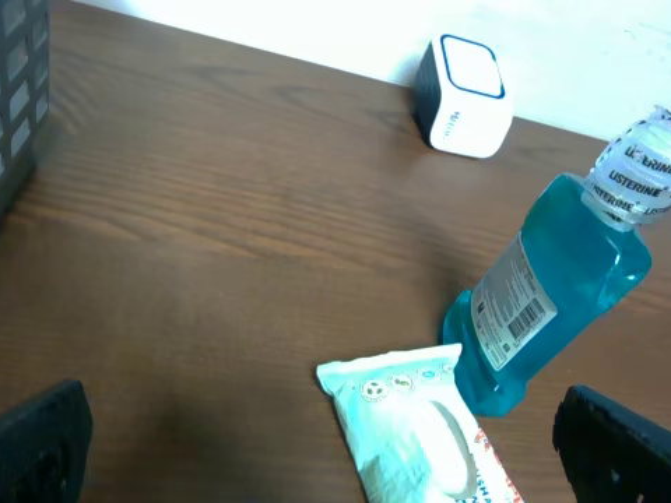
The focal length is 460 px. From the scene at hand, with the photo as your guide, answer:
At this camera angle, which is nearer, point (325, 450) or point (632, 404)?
point (325, 450)

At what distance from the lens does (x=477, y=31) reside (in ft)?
1.818

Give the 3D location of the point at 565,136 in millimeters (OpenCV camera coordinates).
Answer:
(328, -165, 645)

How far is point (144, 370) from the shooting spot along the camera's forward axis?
228 millimetres

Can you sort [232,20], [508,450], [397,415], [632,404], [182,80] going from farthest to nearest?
[232,20], [182,80], [632,404], [508,450], [397,415]

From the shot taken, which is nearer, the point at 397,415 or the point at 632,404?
the point at 397,415

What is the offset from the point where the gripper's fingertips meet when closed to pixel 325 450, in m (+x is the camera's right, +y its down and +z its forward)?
(-0.004, 0.066, 0.132)

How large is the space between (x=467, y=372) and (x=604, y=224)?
11.2 centimetres

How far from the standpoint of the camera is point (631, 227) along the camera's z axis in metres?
0.201

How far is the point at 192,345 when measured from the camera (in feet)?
0.807

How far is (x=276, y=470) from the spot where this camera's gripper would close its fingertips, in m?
0.141

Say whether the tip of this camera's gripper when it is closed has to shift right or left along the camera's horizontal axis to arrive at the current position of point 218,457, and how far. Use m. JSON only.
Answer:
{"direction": "left", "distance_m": 0.053}

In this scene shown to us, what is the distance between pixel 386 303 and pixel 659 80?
0.586m

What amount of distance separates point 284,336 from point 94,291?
0.109 m

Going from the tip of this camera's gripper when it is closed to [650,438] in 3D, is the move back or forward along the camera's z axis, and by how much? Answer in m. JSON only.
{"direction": "back", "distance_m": 0.025}

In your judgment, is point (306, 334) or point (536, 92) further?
point (536, 92)

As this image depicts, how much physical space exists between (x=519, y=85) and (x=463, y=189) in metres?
0.256

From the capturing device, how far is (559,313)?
215 mm

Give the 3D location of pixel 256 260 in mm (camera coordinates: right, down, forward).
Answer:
(-53, 6, 304)

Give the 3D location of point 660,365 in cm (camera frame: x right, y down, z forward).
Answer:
(25.5, 8.9, 35.3)

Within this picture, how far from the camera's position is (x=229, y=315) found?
10.52 inches

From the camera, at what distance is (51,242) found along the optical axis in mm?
265

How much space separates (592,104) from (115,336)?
67.5 cm

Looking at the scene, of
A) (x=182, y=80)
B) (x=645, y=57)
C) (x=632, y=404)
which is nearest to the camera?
(x=632, y=404)

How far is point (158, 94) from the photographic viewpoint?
408mm

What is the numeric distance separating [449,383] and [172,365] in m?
0.145

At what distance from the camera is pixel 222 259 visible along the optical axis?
0.970 ft
